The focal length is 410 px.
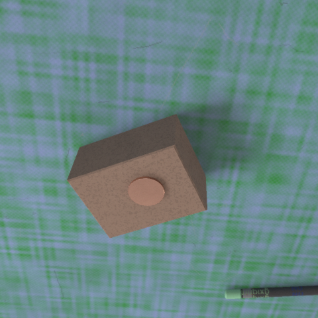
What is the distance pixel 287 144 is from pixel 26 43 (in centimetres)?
15.8

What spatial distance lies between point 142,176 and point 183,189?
0.079 ft

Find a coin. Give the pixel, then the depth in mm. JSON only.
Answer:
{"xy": [146, 191], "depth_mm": 230}

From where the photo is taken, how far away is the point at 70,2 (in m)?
0.21

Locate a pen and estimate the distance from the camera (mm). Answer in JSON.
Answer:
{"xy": [302, 291], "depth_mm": 322}

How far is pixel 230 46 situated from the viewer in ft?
0.70

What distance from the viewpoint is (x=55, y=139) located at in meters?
0.26

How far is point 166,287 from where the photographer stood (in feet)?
1.10

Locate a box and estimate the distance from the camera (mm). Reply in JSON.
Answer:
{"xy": [134, 159], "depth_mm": 221}

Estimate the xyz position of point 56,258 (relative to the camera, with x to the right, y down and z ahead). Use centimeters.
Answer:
(-7.7, 7.5, 32.2)

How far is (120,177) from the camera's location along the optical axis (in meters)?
0.23

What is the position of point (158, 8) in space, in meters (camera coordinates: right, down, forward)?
(0.000, -0.075, 0.206)

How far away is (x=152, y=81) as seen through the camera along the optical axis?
230mm

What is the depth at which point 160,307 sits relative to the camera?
0.35 m

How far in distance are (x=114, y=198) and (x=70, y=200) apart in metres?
0.06

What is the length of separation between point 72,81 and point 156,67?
47mm

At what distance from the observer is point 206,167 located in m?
0.26
